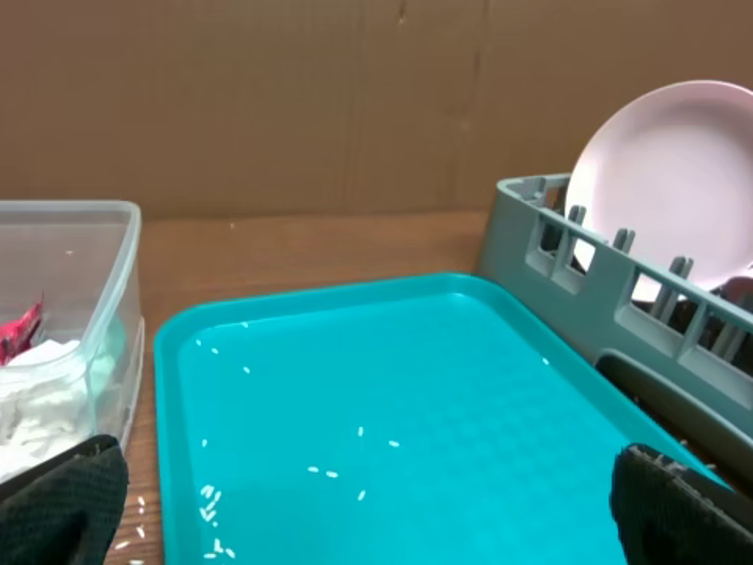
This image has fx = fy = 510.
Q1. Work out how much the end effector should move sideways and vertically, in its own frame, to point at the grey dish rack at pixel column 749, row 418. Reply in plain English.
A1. To center the grey dish rack at pixel column 749, row 418 on the tool axis, the gripper moves 23cm right and 13cm down.

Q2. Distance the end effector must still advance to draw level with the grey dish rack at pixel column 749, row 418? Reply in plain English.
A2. Along the gripper's pointing direction, the grey dish rack at pixel column 749, row 418 lies ahead of the fingertips by 17cm.

